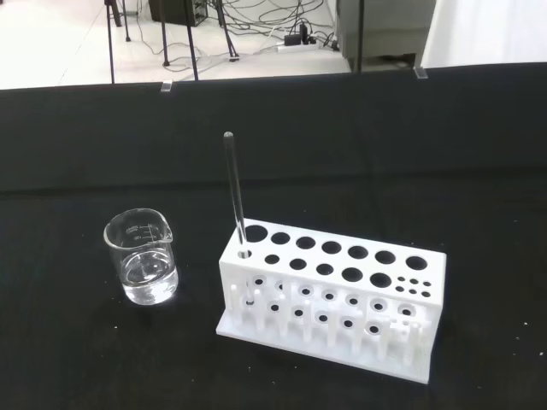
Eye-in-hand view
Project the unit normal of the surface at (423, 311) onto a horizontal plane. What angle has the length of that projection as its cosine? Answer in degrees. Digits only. 4
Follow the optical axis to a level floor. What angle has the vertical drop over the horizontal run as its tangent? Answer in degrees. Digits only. 41
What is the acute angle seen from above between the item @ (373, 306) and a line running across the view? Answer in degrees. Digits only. 16
